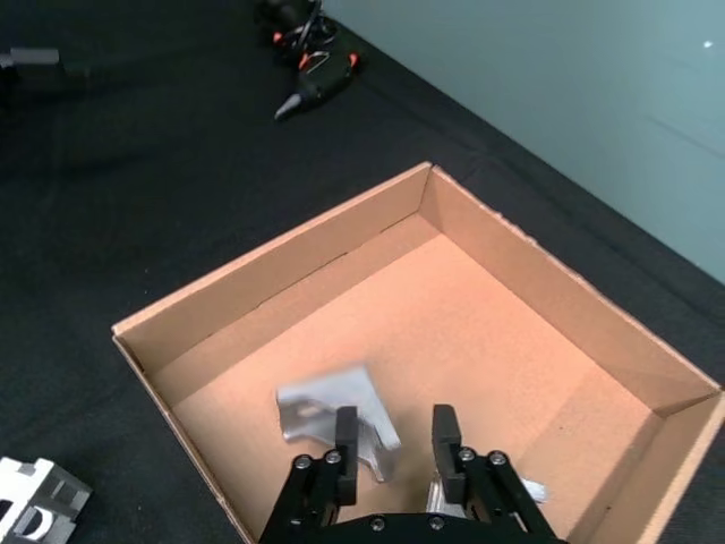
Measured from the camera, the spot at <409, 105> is 15.4 in away.
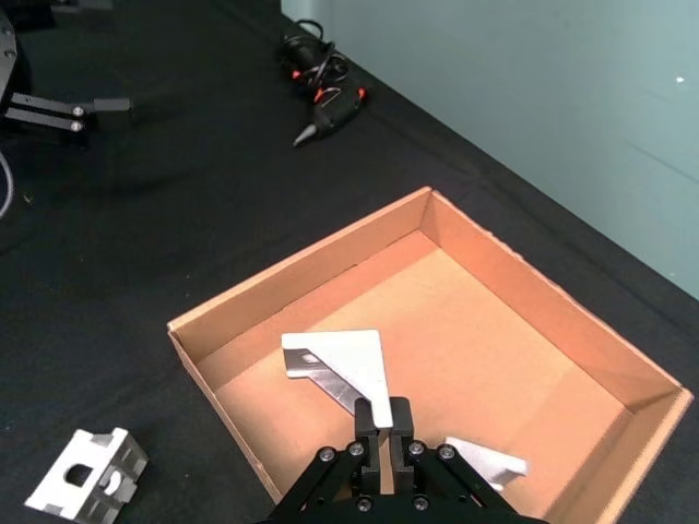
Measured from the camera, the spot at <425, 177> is 15.3 in away.
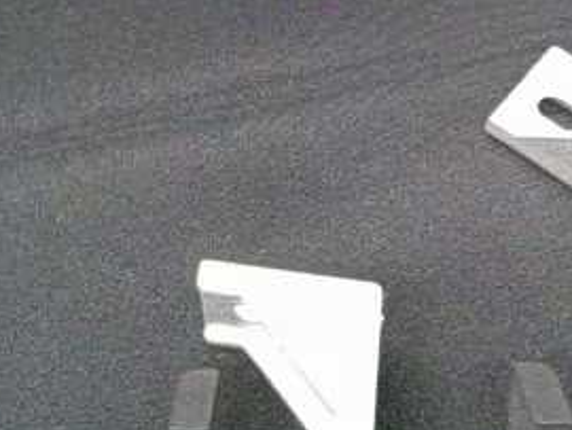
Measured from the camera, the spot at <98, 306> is 8.4 in away.
